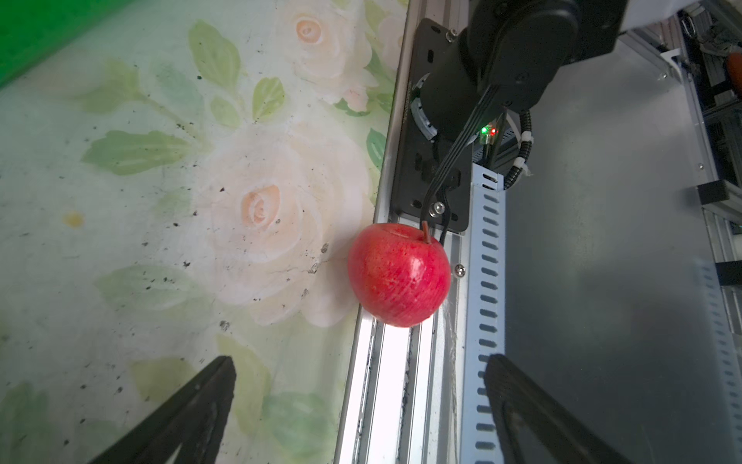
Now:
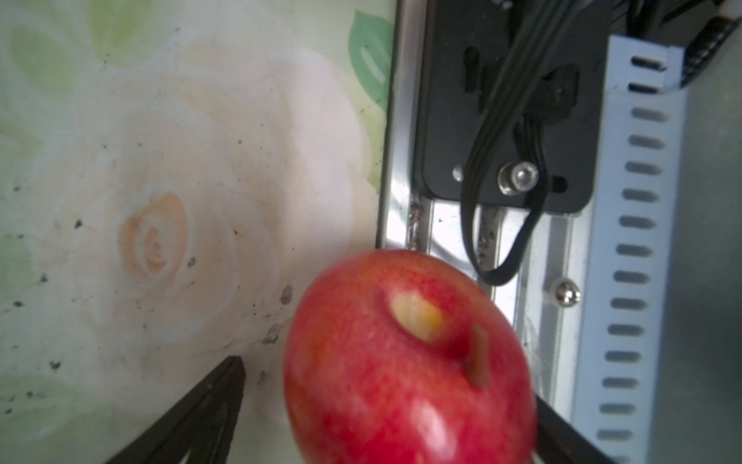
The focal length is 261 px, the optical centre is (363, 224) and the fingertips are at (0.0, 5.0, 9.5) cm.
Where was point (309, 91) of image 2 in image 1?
[347, 154]
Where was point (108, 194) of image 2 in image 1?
[242, 178]
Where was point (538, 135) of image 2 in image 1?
[444, 193]
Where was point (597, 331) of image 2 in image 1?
[475, 296]
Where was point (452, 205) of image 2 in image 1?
[410, 219]
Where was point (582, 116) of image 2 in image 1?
[462, 191]
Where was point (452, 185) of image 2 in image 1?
[410, 208]
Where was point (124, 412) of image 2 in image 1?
[220, 301]
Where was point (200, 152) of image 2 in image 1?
[293, 169]
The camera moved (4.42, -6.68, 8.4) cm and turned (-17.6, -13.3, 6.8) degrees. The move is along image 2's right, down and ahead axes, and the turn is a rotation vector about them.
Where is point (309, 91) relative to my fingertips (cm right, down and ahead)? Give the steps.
Same point in image 1: (347, 154)
Lens distortion: small
With the camera's turn undone = (347, 154) rotated by (17.6, 13.3, -6.8) degrees = (396, 55)
Shift in x = 396 - 309 = 87 px
Pixels from centre = 396 - 363 = 33 px
Depth = (focal length * move right - pixels from centre * move ahead) / shift = (261 * 4.42 - 33 * 8.4) / 87 = (1153.62 - 277.2) / 87 = 876.42 / 87 = 10.1 cm
Right of the camera ≈ -2.0 cm
Down from the camera ≈ -4.8 cm
Offset = (right, down, depth) - fingertips = (-2.0, -4.8, 10.1) - (0.0, 5.0, 9.5) = (-2.0, -9.8, 0.6) cm
Between the fingers? no
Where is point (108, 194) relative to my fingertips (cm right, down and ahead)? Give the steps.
Same point in image 1: (242, 178)
Lens distortion: small
With the camera's turn undone = (242, 178) rotated by (17.6, 13.3, -6.8) degrees = (293, 107)
Shift in x = 293 - 108 = 185 px
Pixels from centre = 293 - 363 = -70 px
Depth = (focal length * move right - pixels from centre * move ahead) / shift = (261 * 4.42 - (-70) * 8.4) / 185 = (1153.62 - (-588)) / 185 = 1741.62 / 185 = 9.4 cm
Right of the camera = (x - centre x) * depth / focal length = (108 - 363) * 9.4 / 261 = -9.2 cm
Down from the camera = (y - centre y) * depth / focal length = (194 - 224) * 9.4 / 261 = -1.1 cm
Offset = (right, down, depth) - fingertips = (-9.2, -1.1, 9.4) - (0.0, 5.0, 9.5) = (-9.2, -6.1, -0.1) cm
Between the fingers? no
